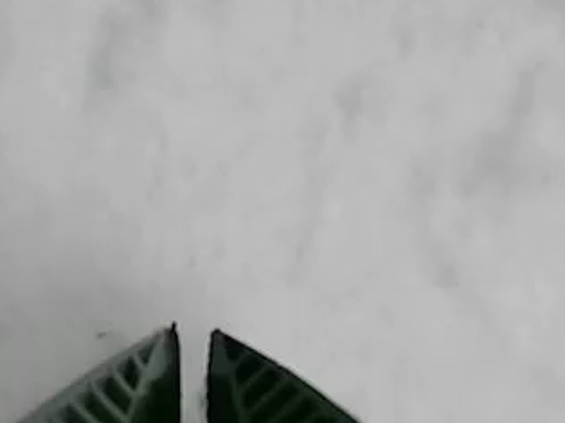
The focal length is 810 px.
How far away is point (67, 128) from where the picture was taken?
138 millimetres

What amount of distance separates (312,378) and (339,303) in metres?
0.013

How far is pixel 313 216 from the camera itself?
13.8cm

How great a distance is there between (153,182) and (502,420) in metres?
0.069

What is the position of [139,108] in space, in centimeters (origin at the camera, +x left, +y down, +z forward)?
(2.5, -1.8, 13.9)

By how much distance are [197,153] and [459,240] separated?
47 millimetres

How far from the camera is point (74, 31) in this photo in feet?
0.461

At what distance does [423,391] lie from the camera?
5.30 inches

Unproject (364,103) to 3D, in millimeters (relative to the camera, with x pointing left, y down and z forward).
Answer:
(-14, -19, 140)

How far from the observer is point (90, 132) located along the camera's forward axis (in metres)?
0.138

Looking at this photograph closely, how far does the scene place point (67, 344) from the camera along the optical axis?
134 millimetres

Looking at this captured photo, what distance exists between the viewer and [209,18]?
0.465 feet

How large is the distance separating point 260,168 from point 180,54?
2.4cm

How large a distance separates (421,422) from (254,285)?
0.035 metres

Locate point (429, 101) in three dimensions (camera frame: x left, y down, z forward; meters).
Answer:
(-0.025, -0.019, 0.141)

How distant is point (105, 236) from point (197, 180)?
0.018 metres

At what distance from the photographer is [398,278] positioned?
137mm

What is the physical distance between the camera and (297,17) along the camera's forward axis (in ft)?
0.466
